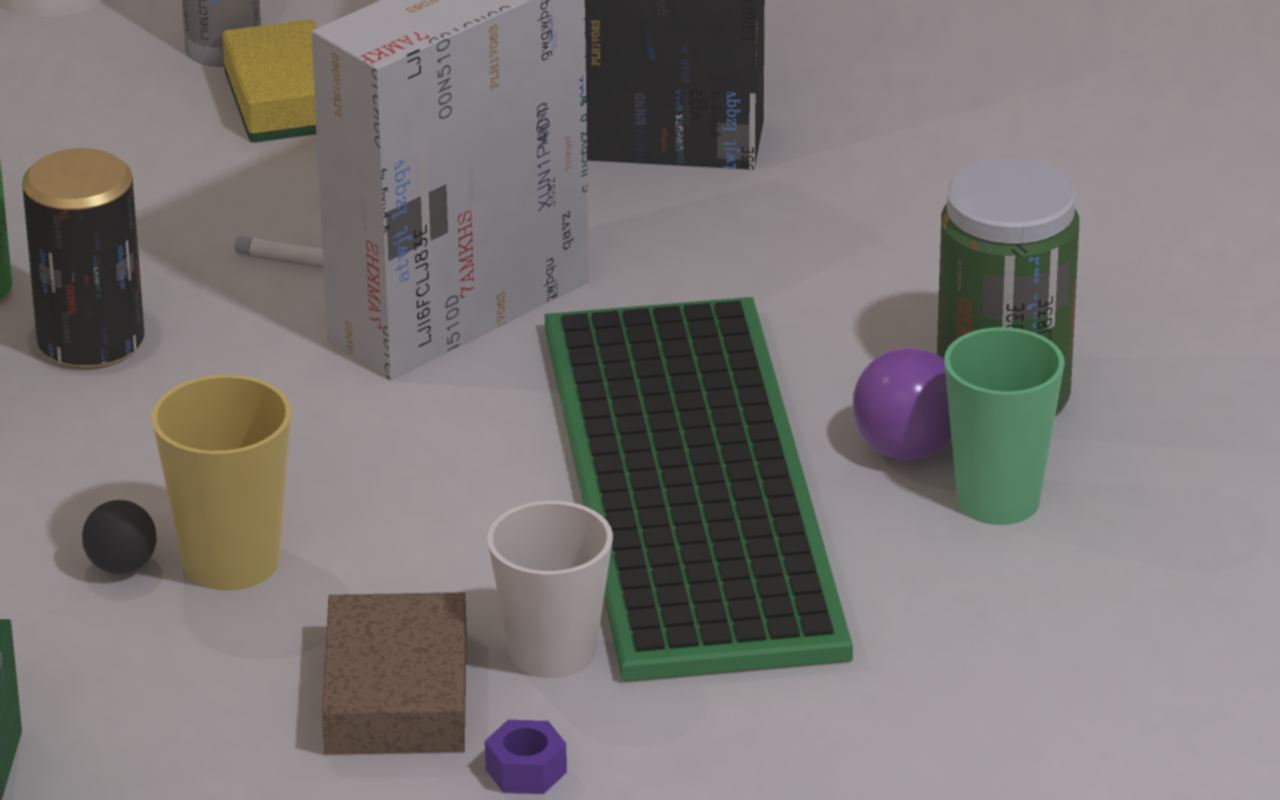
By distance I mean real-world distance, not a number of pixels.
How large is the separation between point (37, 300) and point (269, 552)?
0.276m

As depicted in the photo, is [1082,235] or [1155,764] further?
[1082,235]

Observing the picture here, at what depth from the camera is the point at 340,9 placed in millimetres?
3351

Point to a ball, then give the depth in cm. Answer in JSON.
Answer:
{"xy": [904, 404], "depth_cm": 286.3}

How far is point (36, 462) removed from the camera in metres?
2.911

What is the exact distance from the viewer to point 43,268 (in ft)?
9.698

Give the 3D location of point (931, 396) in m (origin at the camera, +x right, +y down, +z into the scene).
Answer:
(0.170, -0.002, 2.865)

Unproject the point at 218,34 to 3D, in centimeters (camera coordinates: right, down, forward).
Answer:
(-28.1, -24.4, 327.5)

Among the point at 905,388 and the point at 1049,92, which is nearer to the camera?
the point at 905,388

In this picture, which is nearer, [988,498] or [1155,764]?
[1155,764]

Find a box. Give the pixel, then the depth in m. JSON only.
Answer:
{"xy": [395, 673], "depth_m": 2.692}

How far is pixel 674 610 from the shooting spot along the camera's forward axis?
9.048ft

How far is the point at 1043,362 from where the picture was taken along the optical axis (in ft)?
9.310

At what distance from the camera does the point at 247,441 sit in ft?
9.238

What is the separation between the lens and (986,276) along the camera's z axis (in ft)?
9.411

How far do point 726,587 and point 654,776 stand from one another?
0.155m

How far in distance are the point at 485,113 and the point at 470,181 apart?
44 millimetres

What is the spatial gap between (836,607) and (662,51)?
51.0 centimetres

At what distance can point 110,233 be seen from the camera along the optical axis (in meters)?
2.941
